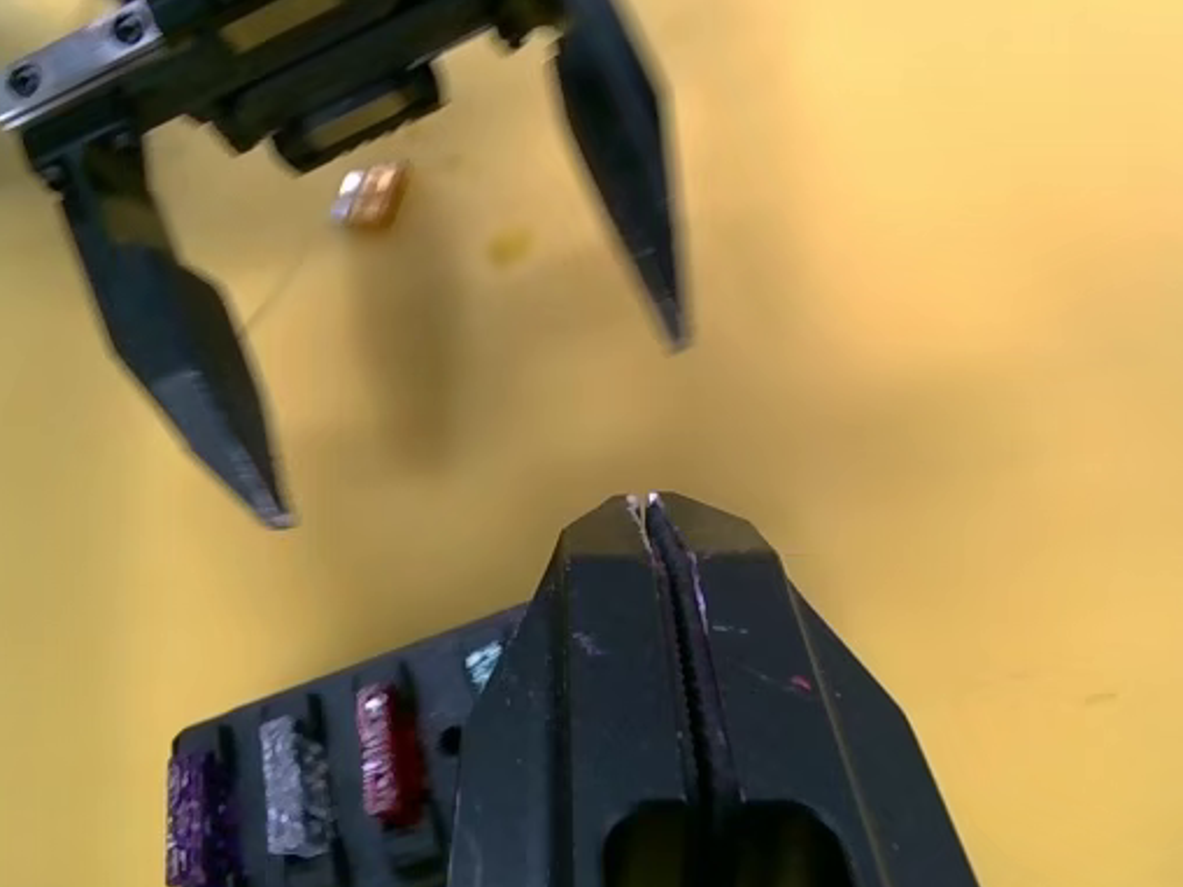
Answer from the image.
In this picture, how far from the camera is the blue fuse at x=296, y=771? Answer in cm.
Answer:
The blue fuse at x=296, y=771 appears at a camera distance of 13.0 cm.
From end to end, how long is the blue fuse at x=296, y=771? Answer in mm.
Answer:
The span of the blue fuse at x=296, y=771 along its longest direction is 20 mm.
